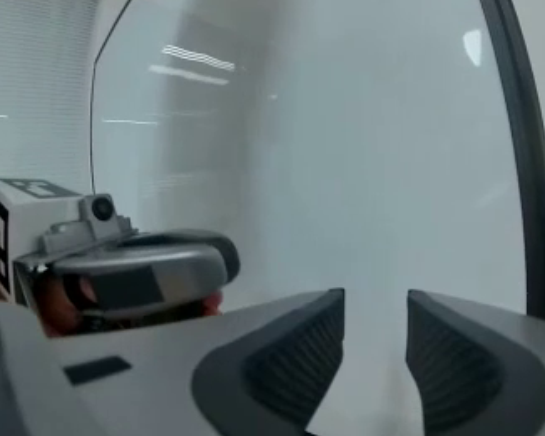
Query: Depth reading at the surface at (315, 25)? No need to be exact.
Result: 7 inches
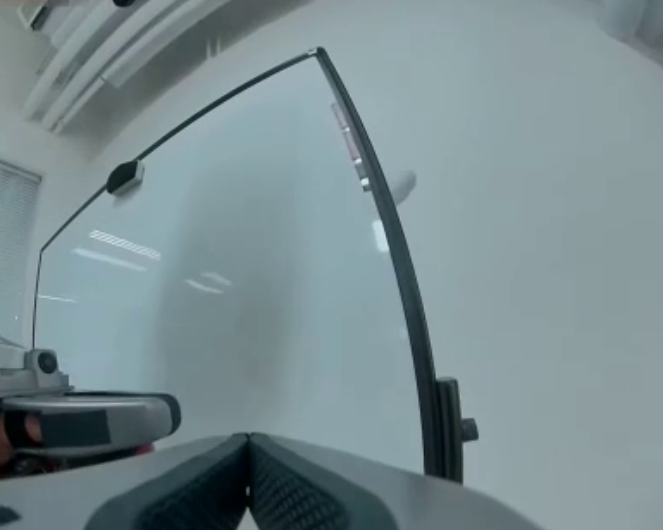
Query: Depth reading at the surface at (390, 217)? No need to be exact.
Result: 13 inches
